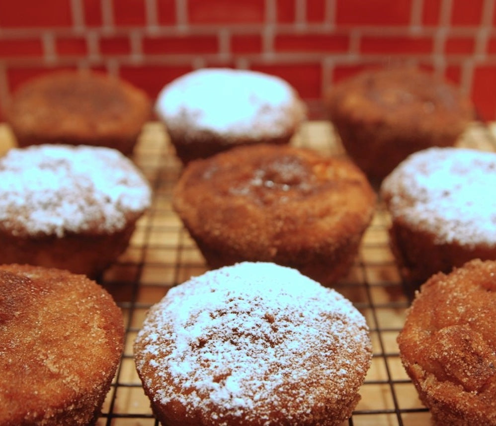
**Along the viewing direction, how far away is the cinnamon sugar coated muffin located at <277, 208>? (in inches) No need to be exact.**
13 in

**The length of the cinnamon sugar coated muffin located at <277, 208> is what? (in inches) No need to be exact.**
3 in

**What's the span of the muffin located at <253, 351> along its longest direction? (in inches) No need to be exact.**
3 in

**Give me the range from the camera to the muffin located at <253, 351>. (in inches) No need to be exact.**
11 in

